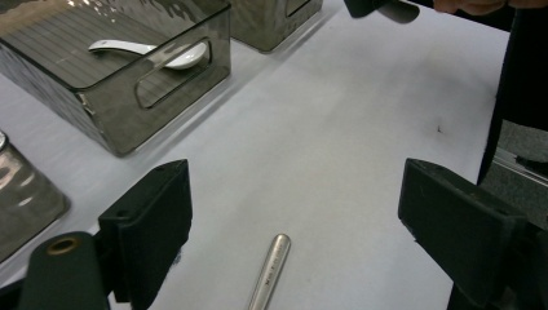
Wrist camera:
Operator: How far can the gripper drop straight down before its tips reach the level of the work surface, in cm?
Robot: 11.1 centimetres
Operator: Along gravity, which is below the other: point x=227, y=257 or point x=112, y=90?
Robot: point x=227, y=257
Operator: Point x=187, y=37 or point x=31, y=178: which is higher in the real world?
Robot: point x=187, y=37
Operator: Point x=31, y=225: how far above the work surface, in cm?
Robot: 1.5 centimetres
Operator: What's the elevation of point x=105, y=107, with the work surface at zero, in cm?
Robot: 5.6 centimetres
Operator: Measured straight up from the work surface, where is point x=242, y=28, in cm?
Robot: 2.0 centimetres
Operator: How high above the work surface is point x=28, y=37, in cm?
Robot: 0.0 centimetres
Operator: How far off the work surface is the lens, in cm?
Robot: 20.7 centimetres
